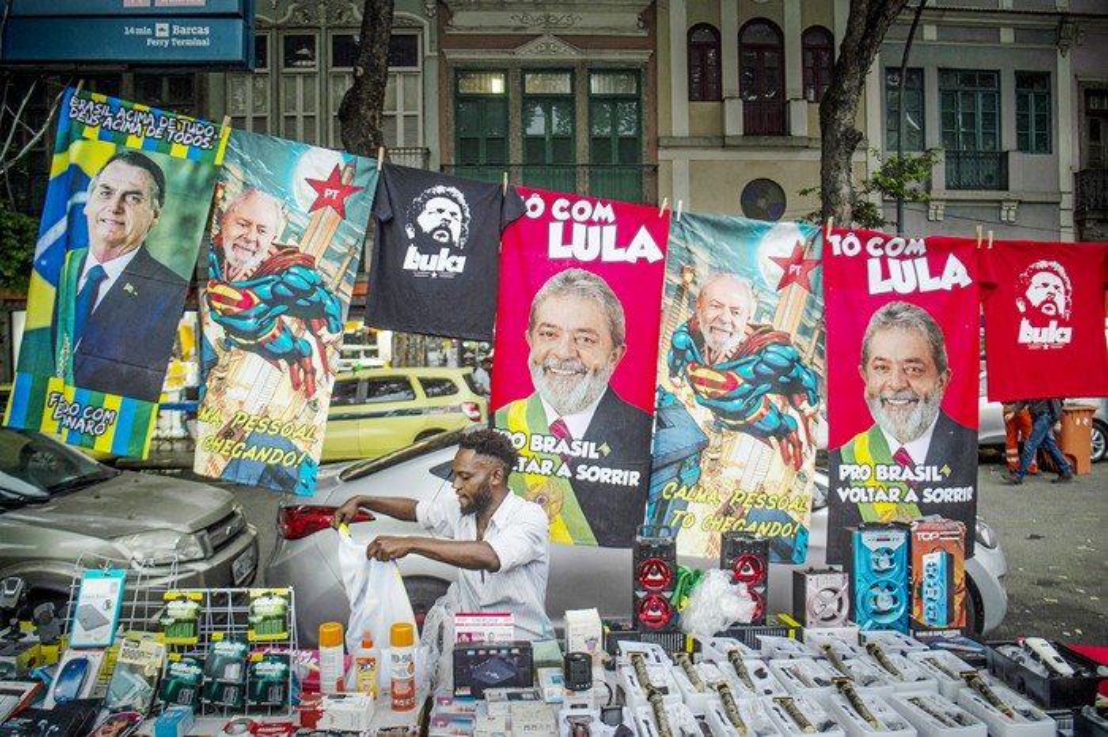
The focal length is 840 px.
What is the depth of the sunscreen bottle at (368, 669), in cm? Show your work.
Edges: (370, 632), (373, 698)
True size ~ 27.5 cm
Size in the image = sqrt((373 - 370)**2 + (698 - 632)**2) = 66 px
Depth = focal length * true size / size in the image = 840 * 27.5 / 66 = 350.0 cm
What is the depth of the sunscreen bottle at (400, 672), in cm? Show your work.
Edges: (401, 622), (403, 711)
True size ~ 36.3 cm
Size in the image = sqrt((403 - 401)**2 + (711 - 622)**2) = 89 px
Depth = focal length * true size / size in the image = 840 * 36.3 / 89 = 342.6 cm
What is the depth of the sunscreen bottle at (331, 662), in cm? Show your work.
Edges: (331, 622), (331, 694)
True size ~ 29.8 cm
Size in the image = 694 - 622 = 72 px
Depth = focal length * true size / size in the image = 840 * 29.8 / 72 = 347.7 cm
